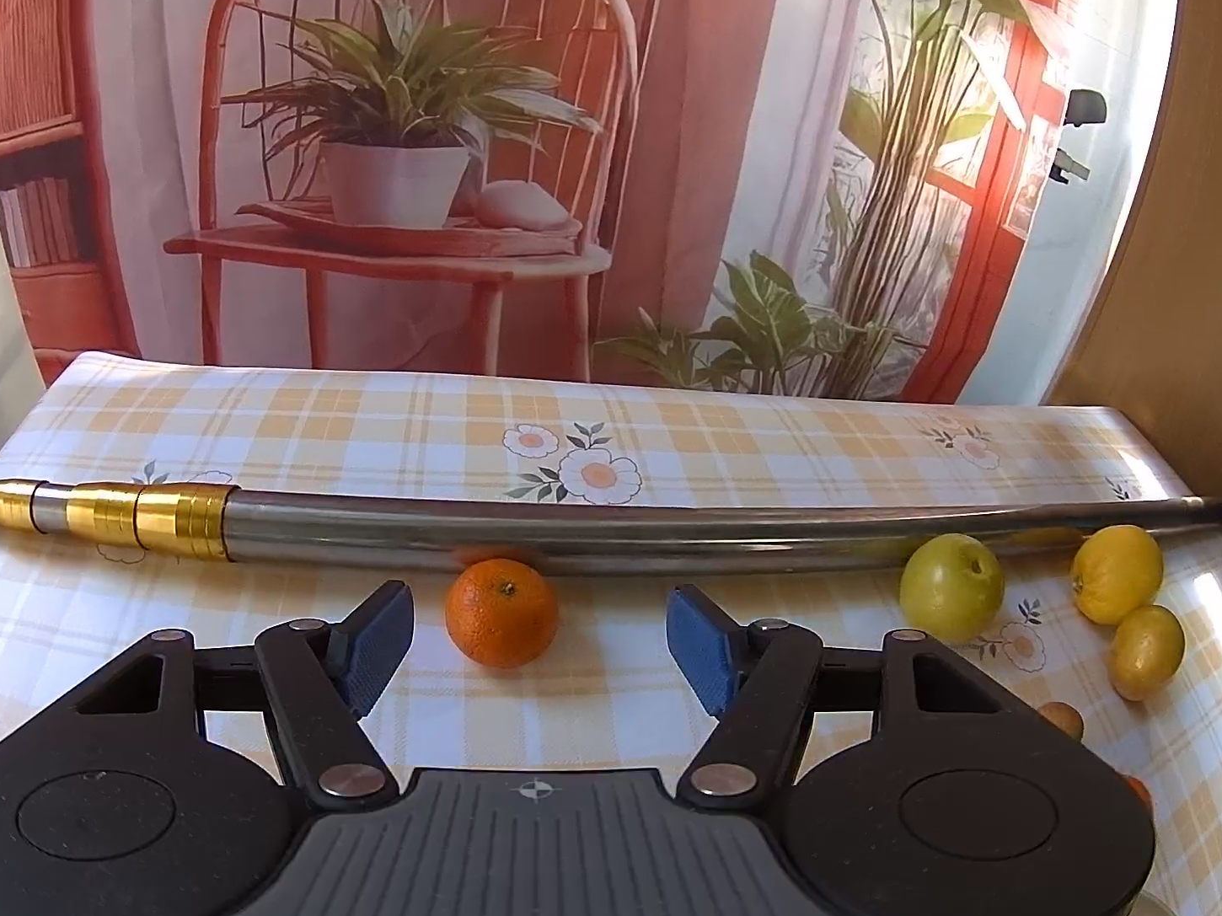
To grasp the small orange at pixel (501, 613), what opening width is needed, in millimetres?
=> About 38 millimetres.
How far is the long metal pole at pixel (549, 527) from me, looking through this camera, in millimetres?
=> Estimated at 231 millimetres.
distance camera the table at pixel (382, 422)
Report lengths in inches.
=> 12.2 inches from the camera.
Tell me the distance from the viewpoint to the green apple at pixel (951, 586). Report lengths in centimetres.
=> Roughly 20.7 centimetres from the viewpoint.
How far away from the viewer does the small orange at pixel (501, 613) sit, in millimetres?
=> About 196 millimetres.
